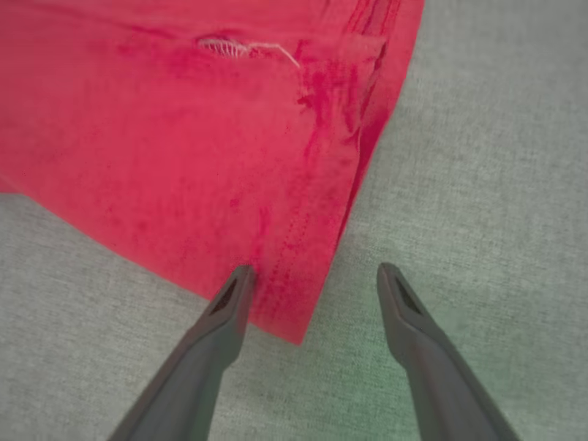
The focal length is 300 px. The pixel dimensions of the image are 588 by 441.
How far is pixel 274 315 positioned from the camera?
0.390 ft

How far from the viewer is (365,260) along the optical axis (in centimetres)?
12.5

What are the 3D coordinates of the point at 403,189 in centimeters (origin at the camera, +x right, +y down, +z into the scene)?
(4.8, -1.3, 13.0)

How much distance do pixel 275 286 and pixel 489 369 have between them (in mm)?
92

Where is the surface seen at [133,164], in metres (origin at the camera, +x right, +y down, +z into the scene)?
(-0.066, -0.023, 0.127)

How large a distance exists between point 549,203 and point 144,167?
6.93 inches

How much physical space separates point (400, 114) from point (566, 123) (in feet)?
0.270

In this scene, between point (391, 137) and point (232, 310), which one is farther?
point (391, 137)

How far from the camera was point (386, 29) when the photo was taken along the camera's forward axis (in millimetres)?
141

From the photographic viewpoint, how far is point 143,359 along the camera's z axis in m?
0.123

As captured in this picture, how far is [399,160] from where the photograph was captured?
13.3 cm

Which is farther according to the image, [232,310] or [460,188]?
[460,188]

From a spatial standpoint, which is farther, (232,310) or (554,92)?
(554,92)

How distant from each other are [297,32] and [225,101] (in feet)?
0.152

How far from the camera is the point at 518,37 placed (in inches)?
5.87

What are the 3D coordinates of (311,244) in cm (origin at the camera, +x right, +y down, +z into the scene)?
(0.7, 1.0, 11.8)

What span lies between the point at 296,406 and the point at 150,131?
4.99 inches

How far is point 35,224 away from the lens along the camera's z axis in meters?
0.133

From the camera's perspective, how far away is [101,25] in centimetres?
14.1

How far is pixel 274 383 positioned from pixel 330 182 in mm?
82

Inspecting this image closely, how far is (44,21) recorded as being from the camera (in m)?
0.143
